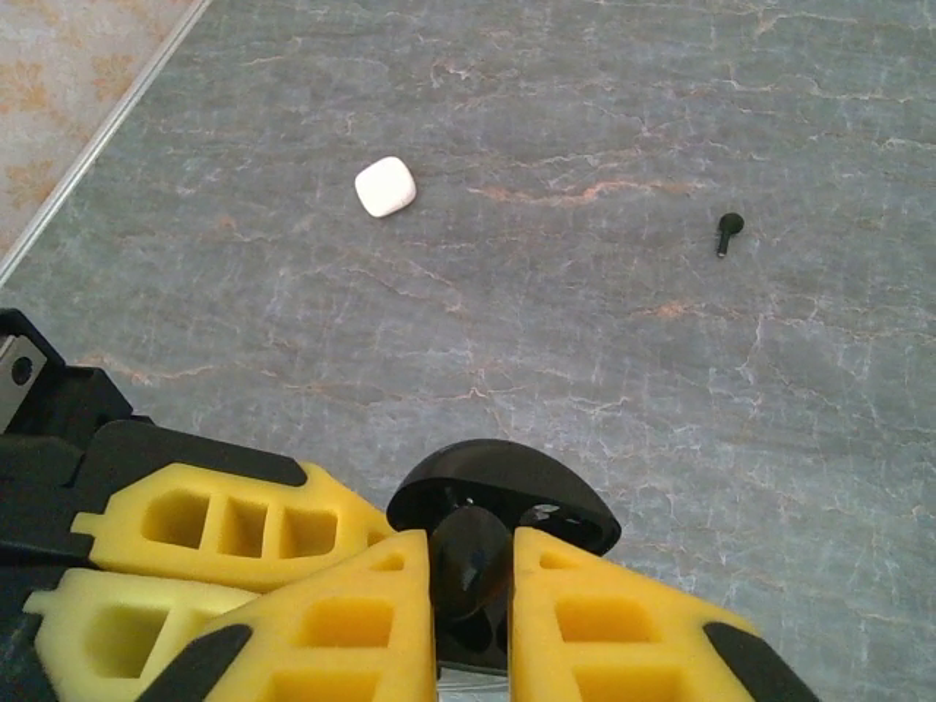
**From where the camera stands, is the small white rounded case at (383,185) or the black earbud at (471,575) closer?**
black earbud

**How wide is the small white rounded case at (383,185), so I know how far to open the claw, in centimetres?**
4.7

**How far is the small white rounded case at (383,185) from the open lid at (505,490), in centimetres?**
39.2

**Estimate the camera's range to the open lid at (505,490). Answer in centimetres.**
10.8

